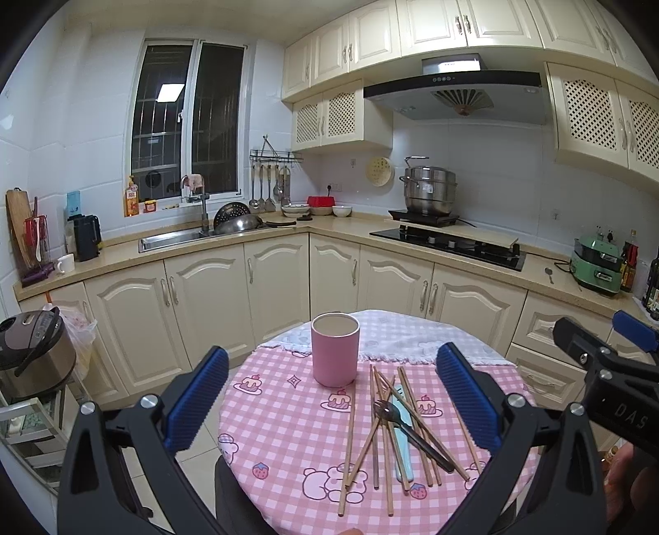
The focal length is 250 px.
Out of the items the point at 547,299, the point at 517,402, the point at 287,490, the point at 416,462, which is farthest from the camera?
the point at 547,299

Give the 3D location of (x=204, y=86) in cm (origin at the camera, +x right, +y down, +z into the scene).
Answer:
(-93.5, -138.5, 128.7)

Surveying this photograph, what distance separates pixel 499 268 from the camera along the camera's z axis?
80.9cm

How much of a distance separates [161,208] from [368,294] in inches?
56.68

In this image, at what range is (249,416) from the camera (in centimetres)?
33.6

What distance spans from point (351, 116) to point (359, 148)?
0.993 feet

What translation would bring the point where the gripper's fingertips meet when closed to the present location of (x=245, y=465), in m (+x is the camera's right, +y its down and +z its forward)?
(-0.114, 0.216, 0.121)

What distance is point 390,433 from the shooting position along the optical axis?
0.31m

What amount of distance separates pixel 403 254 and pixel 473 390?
1.05 meters

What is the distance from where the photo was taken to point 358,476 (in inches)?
9.72

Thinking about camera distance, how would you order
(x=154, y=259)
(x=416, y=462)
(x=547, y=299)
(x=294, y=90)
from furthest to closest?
(x=294, y=90), (x=154, y=259), (x=547, y=299), (x=416, y=462)

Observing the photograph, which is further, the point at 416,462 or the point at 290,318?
the point at 290,318

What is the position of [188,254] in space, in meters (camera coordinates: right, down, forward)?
(-0.674, -0.101, 1.054)

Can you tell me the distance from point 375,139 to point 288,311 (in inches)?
48.66

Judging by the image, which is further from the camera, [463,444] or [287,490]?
[463,444]

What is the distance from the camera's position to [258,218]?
144.4cm

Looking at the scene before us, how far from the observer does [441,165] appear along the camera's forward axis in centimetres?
136.1

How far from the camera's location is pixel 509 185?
3.564ft

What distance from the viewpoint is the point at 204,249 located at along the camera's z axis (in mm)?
1109

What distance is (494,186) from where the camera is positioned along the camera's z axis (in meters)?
1.16

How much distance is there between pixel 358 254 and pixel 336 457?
1.07 meters

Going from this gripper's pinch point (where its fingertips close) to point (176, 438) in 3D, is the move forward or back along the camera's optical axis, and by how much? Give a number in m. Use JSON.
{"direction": "back", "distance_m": 0.072}

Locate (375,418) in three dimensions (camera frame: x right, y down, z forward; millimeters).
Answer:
(66, 220, 342)

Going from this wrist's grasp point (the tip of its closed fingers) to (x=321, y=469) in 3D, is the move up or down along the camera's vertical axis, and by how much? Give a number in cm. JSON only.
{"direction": "down", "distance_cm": 21.6}

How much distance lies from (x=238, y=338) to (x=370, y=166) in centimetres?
146.1

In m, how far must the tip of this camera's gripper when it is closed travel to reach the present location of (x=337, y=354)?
0.28

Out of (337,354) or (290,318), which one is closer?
(337,354)
